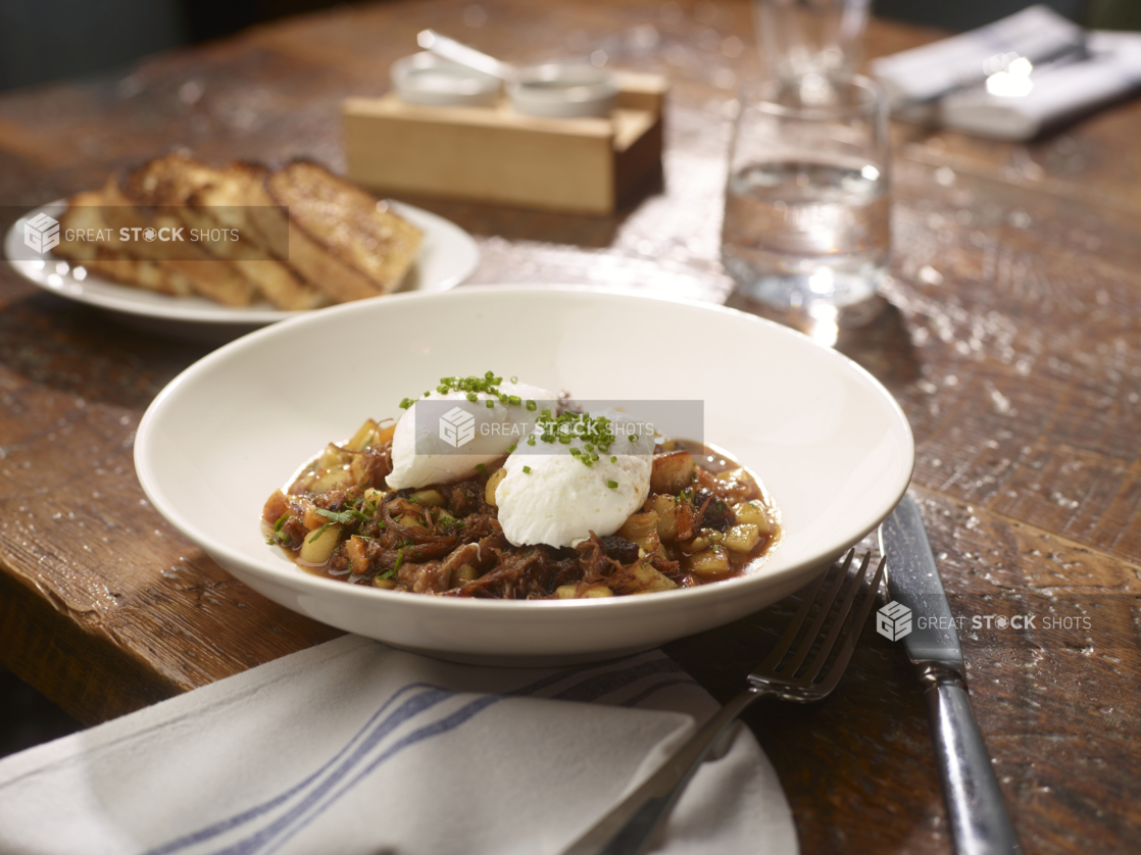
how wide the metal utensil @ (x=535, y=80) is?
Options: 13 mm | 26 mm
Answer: 26 mm
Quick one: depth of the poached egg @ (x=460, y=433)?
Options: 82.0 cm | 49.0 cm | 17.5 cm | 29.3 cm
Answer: 49.0 cm
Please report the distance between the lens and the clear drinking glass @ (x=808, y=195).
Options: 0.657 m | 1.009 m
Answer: 0.657 m
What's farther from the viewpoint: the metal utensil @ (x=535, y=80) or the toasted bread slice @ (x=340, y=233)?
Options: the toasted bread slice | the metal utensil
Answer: the metal utensil
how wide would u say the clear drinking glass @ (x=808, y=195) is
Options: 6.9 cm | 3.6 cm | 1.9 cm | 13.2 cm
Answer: 6.9 cm
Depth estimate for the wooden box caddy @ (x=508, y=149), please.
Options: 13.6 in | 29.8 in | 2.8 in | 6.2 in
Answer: 29.8 in
